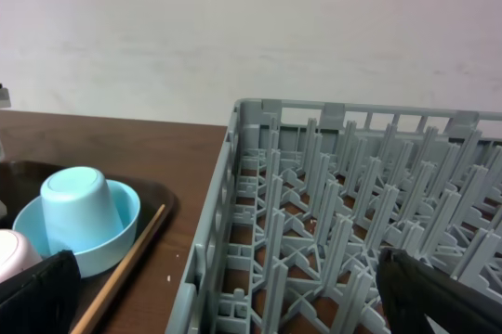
1. To set a cup down right next to the small light-blue bowl located at (99, 258), which side of the image should it go on, right or left?
Left.
2. If the image were rotated by four quarter turns, would the small light-blue bowl located at (99, 258) sit on the right or left?
Left.
